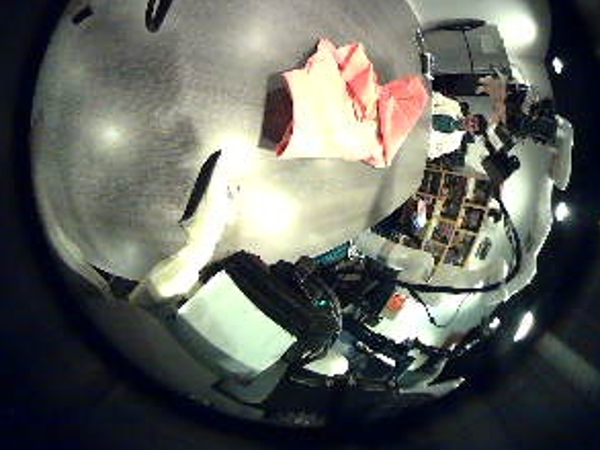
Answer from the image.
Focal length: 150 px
the point at (293, 256) z distance from camera: 14.0 inches.
the point at (408, 29) z distance from camera: 7.5 inches.
the point at (242, 140) z distance from camera: 7.1 inches.
the point at (424, 181) z distance from camera: 76.6 inches.
the point at (275, 193) z distance from camera: 9.9 inches.
the point at (353, 172) z distance from camera: 13.4 inches.
lens-to-point at (261, 172) distance: 8.7 inches.
distance the point at (353, 172) to the point at (261, 172): 8.9 inches.
